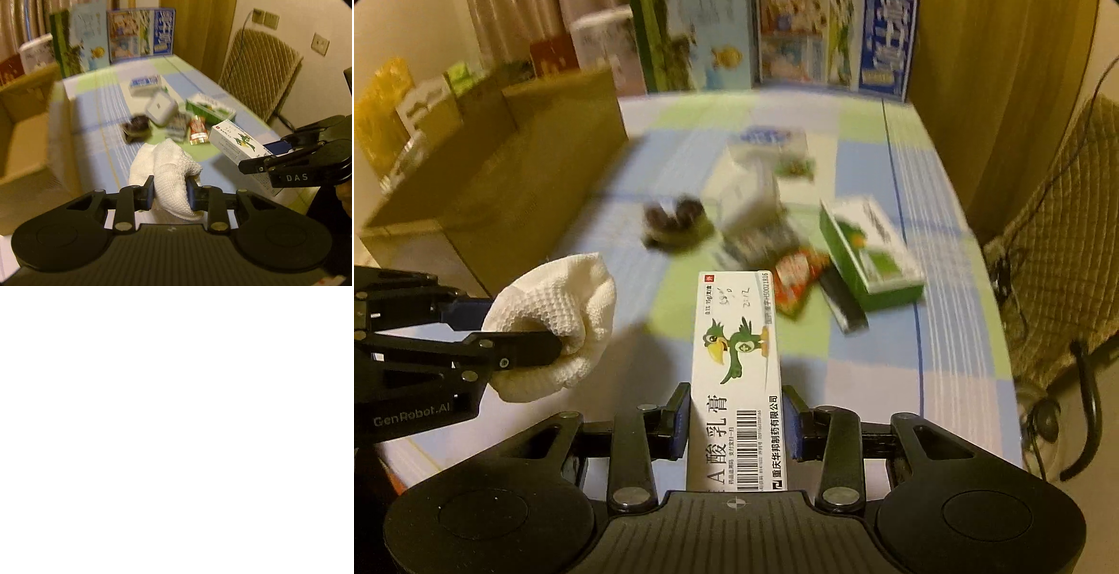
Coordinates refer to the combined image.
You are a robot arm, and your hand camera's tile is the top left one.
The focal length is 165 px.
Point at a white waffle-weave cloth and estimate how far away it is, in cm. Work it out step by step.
Pixel: (169, 167)
Opposite edges: (154, 202), (192, 158)
Span in pixels = sqrt((192 - 154)**2 + (202 - 158)**2) = 58 px
Real span ~ 5.6 cm
Depth = focal length * real span / span in pixels = 165 * 5.6 / 58 = 15.9 cm
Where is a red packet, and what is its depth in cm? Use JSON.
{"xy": [198, 131], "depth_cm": 33.9}
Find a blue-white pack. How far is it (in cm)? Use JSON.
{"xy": [145, 85], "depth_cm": 40.8}
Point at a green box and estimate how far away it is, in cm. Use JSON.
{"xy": [209, 109], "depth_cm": 36.8}
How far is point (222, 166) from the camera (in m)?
0.30
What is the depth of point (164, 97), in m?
0.35
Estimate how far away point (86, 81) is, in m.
0.48
